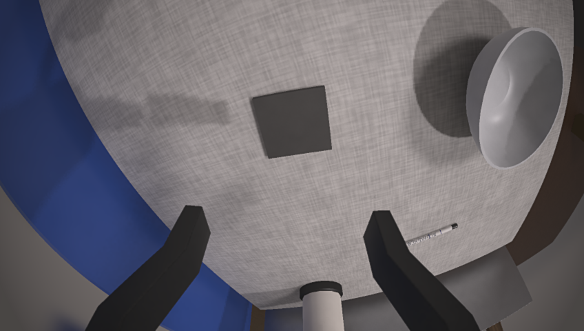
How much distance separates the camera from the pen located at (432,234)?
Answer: 32.0 centimeters
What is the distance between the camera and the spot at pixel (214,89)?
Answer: 19.8 centimeters
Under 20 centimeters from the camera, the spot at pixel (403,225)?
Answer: no
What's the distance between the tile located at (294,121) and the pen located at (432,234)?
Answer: 29.9 centimeters
